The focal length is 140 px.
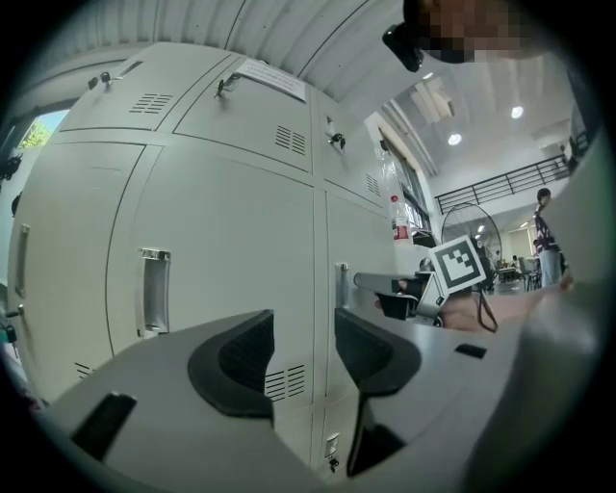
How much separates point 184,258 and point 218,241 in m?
0.05

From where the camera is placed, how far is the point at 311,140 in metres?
0.30

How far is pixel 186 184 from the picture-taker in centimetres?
15.2

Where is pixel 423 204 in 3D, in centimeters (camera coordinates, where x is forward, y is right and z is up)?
(401.7, 390.4, 127.6)

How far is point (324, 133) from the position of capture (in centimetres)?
33.7

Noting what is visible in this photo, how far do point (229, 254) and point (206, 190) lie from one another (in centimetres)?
9.4

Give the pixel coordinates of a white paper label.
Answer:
(270, 79)

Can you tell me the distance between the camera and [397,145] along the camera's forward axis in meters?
3.51

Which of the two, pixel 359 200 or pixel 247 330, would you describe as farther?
pixel 359 200

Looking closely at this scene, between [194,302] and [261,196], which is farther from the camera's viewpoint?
[261,196]

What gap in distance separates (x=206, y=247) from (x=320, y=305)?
0.19 meters

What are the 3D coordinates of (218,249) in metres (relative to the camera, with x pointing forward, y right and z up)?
(0.166, -0.111, -0.009)

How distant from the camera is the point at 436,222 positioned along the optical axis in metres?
3.92

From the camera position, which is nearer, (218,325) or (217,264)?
(218,325)

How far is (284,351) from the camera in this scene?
0.604 ft

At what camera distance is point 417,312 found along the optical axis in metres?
0.16

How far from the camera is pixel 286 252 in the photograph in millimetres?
217

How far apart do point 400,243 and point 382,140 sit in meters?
2.29
